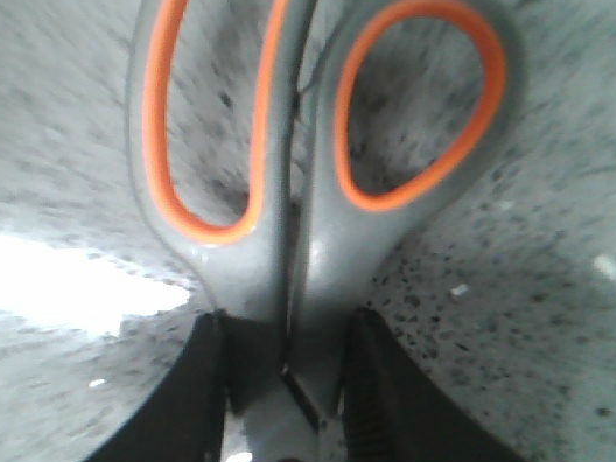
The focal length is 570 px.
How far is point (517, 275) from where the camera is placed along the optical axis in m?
0.160

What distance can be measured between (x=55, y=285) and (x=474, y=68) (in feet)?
0.426

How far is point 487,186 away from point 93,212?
0.109 metres

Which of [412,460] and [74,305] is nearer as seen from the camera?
[412,460]

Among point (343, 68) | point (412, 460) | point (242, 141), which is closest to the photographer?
point (412, 460)

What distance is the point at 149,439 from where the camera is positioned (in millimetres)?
74

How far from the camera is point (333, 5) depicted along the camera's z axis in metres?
0.155

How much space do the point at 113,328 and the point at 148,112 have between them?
7.6cm

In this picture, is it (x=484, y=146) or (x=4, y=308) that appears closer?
(x=484, y=146)

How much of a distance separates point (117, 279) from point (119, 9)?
74 millimetres

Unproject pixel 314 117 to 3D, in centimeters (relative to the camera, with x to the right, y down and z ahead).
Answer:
(0.1, -2.3, 11.2)

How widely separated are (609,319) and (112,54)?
0.154 metres

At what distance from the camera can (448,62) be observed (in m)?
0.157

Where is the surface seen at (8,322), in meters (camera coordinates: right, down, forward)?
(-0.083, 0.025, 0.158)

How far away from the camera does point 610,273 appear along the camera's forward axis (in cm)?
16.0

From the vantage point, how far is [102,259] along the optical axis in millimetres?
157

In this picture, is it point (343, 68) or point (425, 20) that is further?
point (425, 20)

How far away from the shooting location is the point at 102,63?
0.155 m

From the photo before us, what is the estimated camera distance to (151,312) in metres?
0.158

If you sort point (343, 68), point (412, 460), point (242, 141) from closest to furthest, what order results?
1. point (412, 460)
2. point (343, 68)
3. point (242, 141)

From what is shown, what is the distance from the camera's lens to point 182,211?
4.29 inches

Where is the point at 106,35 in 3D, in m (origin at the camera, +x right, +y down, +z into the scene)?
(-0.056, -0.054, 0.155)
